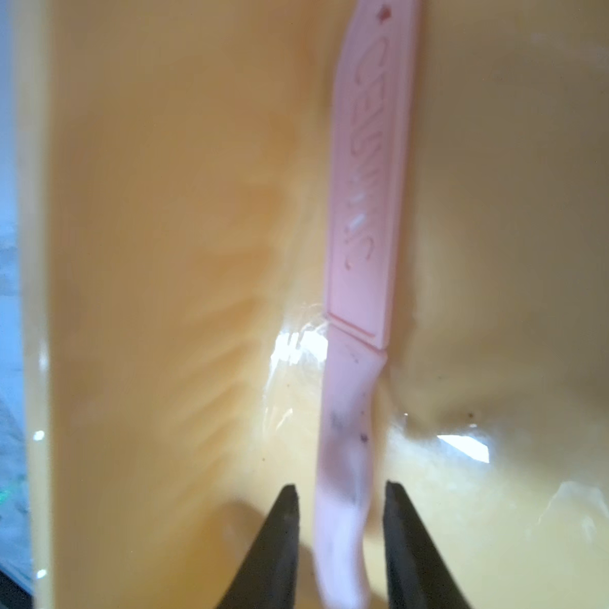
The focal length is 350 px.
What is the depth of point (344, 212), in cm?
9.4
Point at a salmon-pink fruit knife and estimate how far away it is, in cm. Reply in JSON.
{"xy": [355, 343], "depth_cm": 9.9}
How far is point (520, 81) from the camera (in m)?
0.076
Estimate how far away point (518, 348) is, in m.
0.091
